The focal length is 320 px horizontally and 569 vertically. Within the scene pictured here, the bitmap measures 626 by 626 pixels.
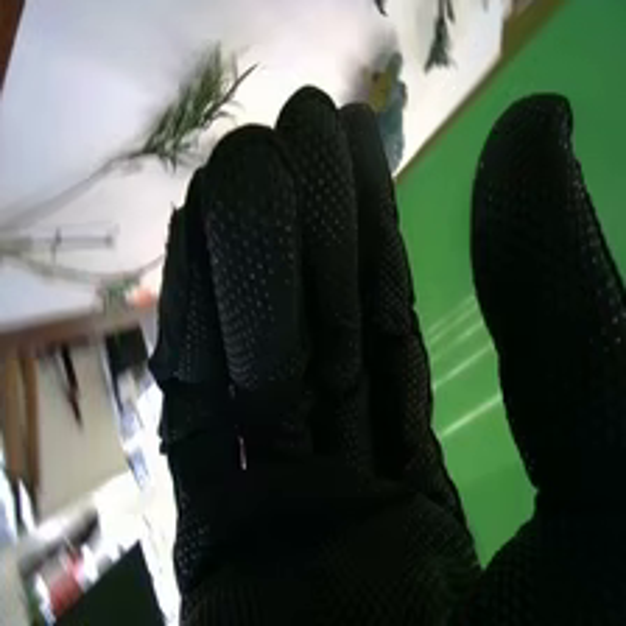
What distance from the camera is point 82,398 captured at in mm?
1876

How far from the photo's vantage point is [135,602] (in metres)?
0.815

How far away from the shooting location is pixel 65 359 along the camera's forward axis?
1.871 metres

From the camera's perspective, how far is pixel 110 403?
1972 millimetres

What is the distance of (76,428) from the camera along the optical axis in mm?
1821

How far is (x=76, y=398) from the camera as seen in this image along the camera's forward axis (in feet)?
6.094

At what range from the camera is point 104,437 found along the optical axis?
190.3cm

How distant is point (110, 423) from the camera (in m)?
1.942
